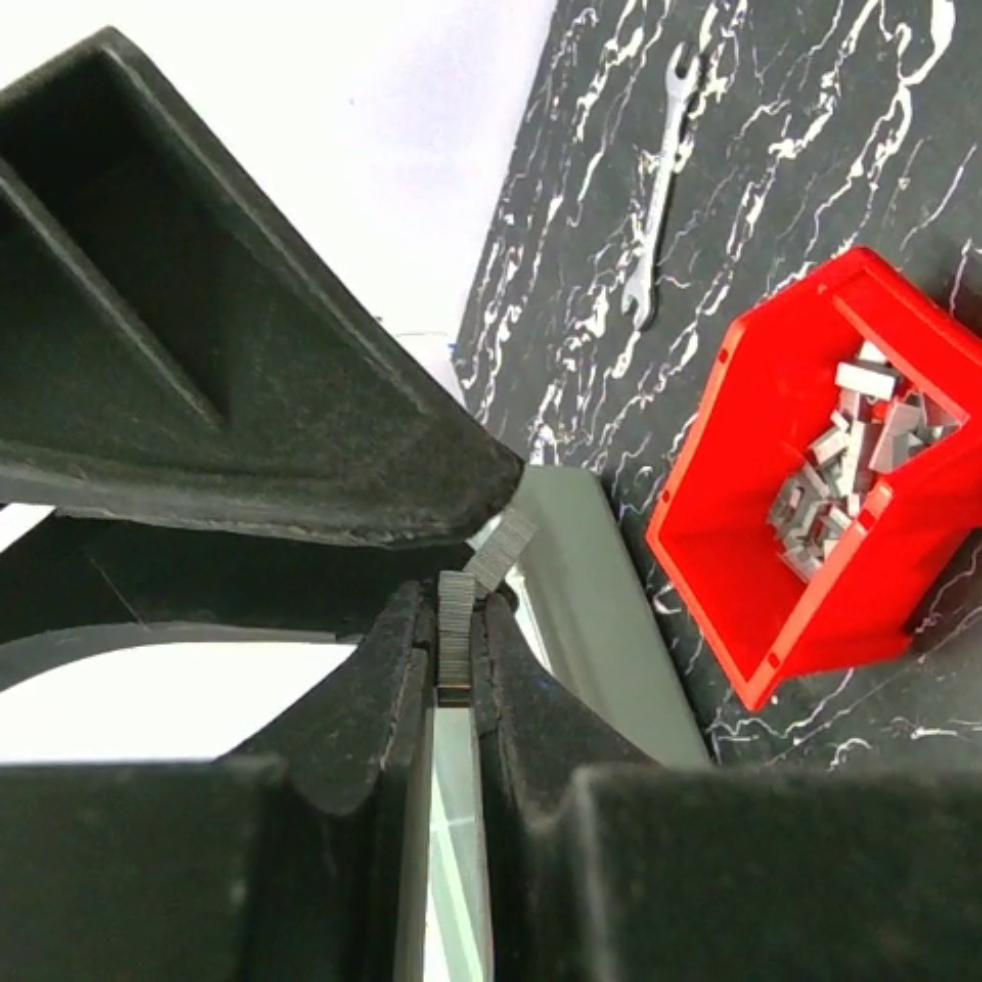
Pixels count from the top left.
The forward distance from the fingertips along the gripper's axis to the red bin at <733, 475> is 22.8 cm.
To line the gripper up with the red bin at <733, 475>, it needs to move 14.4 cm right.
